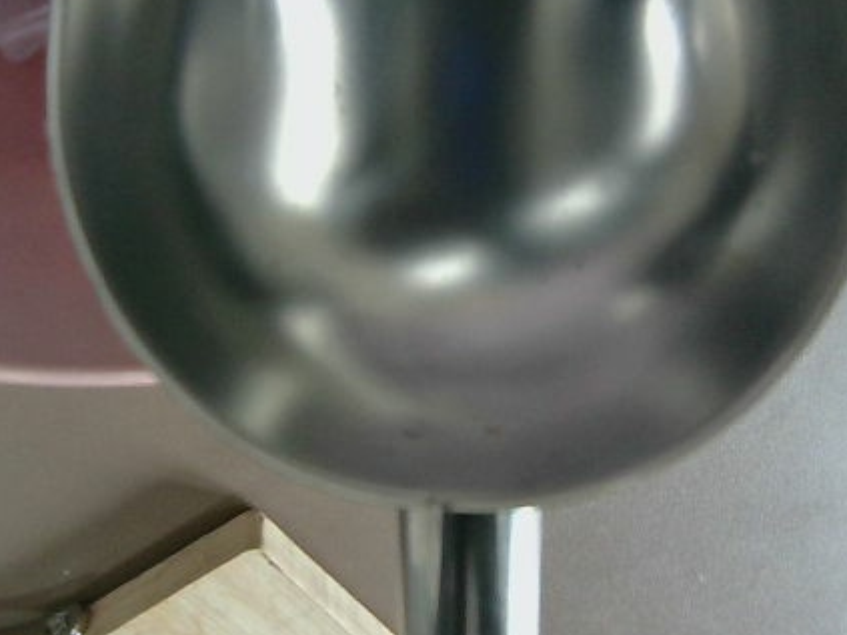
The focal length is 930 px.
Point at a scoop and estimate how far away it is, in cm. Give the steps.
Position in the image: (467, 95)
Endpoints: (91, 264), (845, 264)
Size in pixels = 845 - 91 = 754 px
Actual size ~ 11.7 cm
Distance from the camera = focal length * actual size / size in pixels = 930 * 11.7 / 754 = 14.4 cm
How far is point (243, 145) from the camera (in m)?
0.127
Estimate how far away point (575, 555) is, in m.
0.301
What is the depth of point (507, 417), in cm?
11.7
